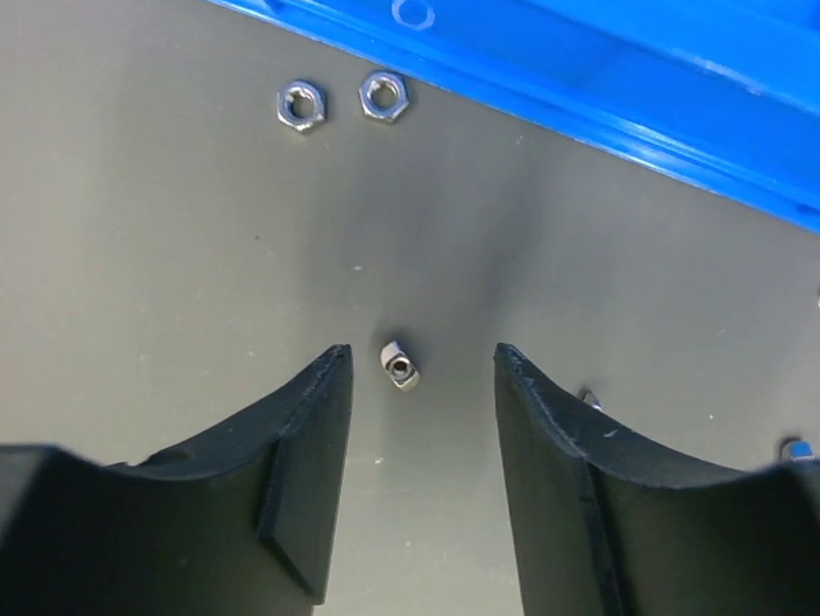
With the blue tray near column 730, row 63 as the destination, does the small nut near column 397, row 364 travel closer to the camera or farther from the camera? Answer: Closer
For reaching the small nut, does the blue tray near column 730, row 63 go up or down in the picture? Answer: Down
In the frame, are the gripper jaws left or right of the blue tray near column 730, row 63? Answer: Left
